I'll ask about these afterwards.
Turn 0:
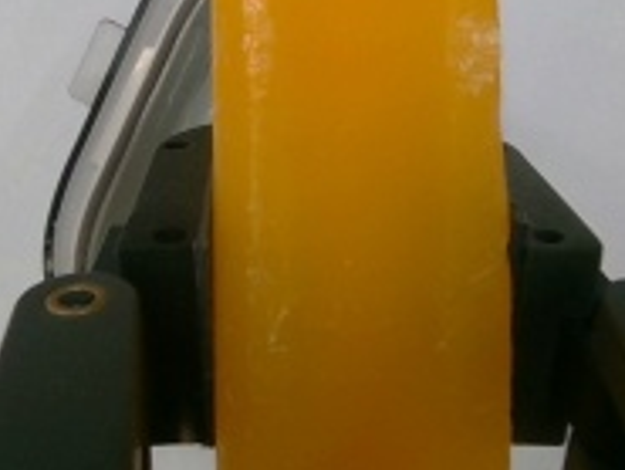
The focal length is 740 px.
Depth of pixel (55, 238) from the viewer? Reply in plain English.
Measured from the camera, pixel (55, 238) is 0.157 m away.
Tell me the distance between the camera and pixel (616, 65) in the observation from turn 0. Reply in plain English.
The camera depth at pixel (616, 65) in the observation from turn 0 is 0.224 m.
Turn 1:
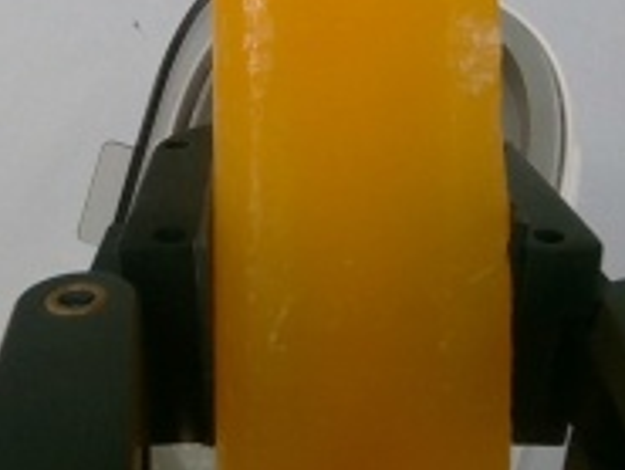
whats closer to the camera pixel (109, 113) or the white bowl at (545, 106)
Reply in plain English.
Of the white bowl at (545, 106) and pixel (109, 113), the one nearer the lens is the white bowl at (545, 106).
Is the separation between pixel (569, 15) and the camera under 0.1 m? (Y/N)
N
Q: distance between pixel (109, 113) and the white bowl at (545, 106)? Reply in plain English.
The segment joining pixel (109, 113) and the white bowl at (545, 106) has a length of 0.123 m.
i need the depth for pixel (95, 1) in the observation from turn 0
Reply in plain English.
Pixel (95, 1) in the observation from turn 0 is at a depth of 0.234 m.
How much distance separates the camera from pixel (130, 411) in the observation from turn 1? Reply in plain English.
Along the camera's viewing axis, pixel (130, 411) in the observation from turn 1 is 0.062 m out.
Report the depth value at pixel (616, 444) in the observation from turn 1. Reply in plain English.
Along the camera's viewing axis, pixel (616, 444) in the observation from turn 1 is 0.076 m out.
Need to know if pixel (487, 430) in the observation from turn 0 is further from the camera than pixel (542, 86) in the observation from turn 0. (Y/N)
N
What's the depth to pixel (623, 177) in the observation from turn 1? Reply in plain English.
The range from the camera to pixel (623, 177) in the observation from turn 1 is 0.195 m.
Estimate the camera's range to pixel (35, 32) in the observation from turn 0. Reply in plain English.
From the lens, pixel (35, 32) in the observation from turn 0 is about 0.233 m away.
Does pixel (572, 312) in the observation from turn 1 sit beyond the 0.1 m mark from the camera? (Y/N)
N
